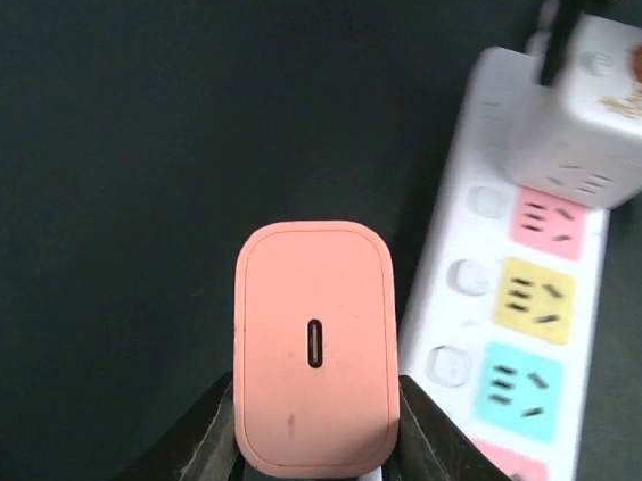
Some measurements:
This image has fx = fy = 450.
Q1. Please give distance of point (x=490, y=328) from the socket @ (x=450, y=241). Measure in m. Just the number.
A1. 0.043

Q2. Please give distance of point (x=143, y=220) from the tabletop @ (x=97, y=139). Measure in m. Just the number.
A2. 0.062

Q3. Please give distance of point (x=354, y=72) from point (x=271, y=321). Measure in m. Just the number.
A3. 0.243

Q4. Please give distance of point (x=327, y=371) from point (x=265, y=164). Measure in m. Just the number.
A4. 0.198

